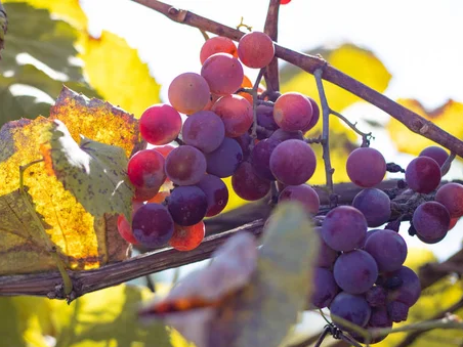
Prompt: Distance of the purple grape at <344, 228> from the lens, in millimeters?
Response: Around 396 mm

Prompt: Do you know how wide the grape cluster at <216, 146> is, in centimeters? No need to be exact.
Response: Around 8 cm

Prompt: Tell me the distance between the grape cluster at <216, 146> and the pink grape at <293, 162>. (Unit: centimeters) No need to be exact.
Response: Around 3 cm

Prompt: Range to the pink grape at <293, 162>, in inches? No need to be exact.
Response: Around 16 in

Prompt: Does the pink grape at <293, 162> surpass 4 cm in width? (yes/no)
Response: No

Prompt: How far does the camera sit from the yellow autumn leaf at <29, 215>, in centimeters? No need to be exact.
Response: Around 48 cm

